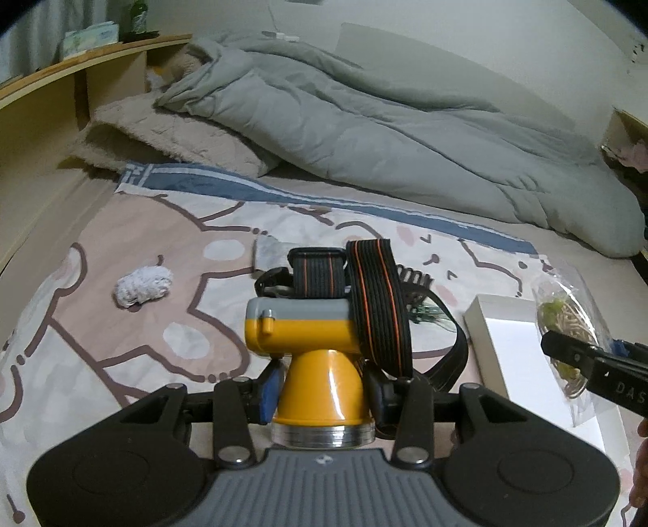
Input: Tell which is farther away: the surface at (117, 86) or the surface at (228, 298).
Output: the surface at (117, 86)
Input: Estimate the real-world distance between the surface at (310, 280) and the surface at (327, 381). Roughly is fine.
Output: 4cm
Input: Based on this photo, what's the distance between the surface at (466, 207) and the surface at (315, 315)? Roughly is fine.
Output: 71cm
Input: Camera-to-surface at (135, 427) range? Roughly is fine.
Output: 6cm
Input: The surface at (310, 280) — depth? Roughly is fine.
Output: 13cm
